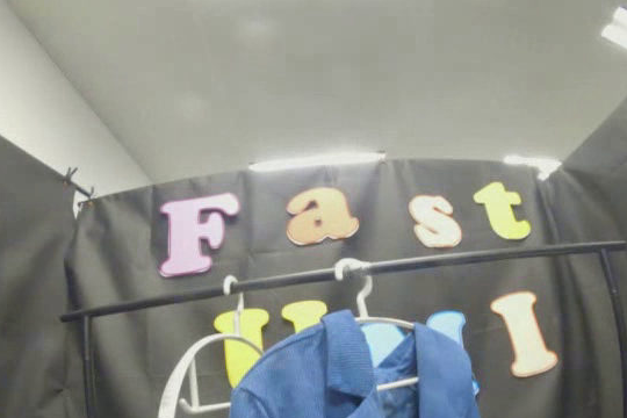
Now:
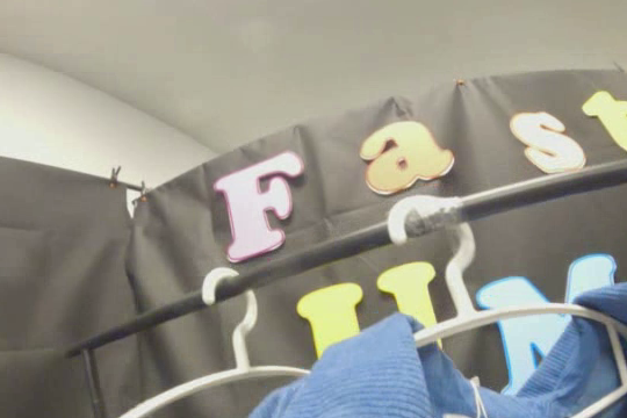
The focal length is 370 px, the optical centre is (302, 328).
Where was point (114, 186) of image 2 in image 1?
[67, 185]
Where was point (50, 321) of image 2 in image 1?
[0, 295]
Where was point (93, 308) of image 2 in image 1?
[32, 291]
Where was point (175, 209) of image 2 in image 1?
[120, 220]
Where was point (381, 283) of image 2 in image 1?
[284, 313]
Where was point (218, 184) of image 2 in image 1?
[164, 207]
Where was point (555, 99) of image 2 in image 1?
[455, 185]
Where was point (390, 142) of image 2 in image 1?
[313, 202]
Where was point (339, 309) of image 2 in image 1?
[249, 327]
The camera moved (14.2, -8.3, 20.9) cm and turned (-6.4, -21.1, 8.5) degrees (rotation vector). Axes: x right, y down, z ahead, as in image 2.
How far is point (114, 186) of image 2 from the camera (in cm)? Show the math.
Same point in image 1: (67, 185)
Lens distortion: too large to triangulate
Estimated depth ≈ 118.6 cm
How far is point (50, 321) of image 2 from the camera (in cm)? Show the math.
Same point in image 1: (0, 295)
Lens distortion: too large to triangulate
Estimated depth ≈ 82.1 cm
